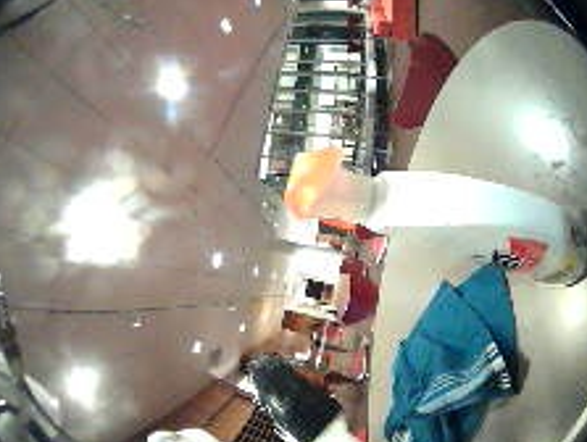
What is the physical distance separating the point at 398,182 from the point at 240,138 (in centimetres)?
450.1

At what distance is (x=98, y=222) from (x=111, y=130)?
997 millimetres

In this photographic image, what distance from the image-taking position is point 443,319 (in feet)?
0.93

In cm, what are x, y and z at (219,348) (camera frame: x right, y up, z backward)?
(-167.2, -291.2, -389.0)

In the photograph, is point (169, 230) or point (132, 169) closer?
point (132, 169)

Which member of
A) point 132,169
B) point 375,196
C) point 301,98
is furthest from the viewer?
point 301,98

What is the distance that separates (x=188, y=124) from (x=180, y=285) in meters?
2.48

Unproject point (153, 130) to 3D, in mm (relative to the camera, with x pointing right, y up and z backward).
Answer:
(-1724, 1197, -2101)

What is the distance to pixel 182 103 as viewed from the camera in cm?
247.5

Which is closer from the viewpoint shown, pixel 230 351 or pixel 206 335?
pixel 206 335

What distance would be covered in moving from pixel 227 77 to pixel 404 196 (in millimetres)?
4419

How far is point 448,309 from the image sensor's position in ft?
0.91

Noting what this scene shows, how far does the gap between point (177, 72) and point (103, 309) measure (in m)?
3.22

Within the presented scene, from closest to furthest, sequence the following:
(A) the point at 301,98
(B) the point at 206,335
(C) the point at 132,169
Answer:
1. (C) the point at 132,169
2. (B) the point at 206,335
3. (A) the point at 301,98

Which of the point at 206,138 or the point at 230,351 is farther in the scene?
the point at 230,351

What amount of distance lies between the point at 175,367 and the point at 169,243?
86.51 inches

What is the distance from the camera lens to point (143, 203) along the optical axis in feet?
6.86

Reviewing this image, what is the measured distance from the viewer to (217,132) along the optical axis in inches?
131.20

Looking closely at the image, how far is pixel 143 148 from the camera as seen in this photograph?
1.99 m

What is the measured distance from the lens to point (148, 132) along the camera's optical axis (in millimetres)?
2031

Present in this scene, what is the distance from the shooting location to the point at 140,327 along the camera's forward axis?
6.569ft

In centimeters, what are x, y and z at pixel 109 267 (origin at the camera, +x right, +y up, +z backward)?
(-200.8, -45.5, -163.8)

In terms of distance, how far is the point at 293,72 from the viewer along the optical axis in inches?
209.14
